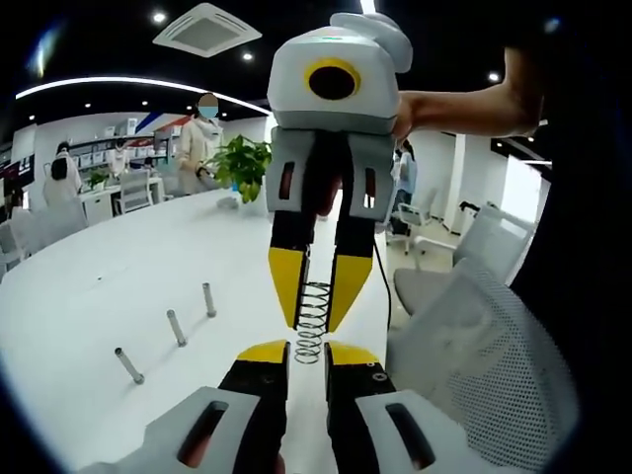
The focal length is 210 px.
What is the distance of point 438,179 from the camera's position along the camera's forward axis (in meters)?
4.414

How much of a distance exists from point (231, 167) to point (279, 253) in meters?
0.731

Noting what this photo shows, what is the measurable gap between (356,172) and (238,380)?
0.122m

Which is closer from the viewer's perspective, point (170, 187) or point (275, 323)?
point (275, 323)

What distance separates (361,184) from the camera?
0.383 ft

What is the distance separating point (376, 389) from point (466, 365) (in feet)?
0.657

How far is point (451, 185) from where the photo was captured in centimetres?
388.8

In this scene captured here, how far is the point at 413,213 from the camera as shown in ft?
8.275

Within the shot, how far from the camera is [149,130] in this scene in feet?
11.762

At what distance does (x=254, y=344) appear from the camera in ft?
0.837

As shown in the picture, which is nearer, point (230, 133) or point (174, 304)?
point (174, 304)

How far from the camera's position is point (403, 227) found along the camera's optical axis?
3.025 m

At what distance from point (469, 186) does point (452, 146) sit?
4.753 feet

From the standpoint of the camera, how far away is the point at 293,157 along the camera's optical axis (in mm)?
122

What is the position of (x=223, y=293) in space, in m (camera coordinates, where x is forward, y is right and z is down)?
(0.349, -0.158, 0.087)

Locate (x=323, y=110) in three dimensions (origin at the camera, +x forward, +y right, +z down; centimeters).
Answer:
(10.0, 0.7, -7.6)

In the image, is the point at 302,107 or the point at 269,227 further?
the point at 269,227

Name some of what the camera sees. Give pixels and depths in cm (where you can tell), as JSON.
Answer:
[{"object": "spring", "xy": [311, 320], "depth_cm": 11.7}, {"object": "mesh chair", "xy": [494, 356]}]
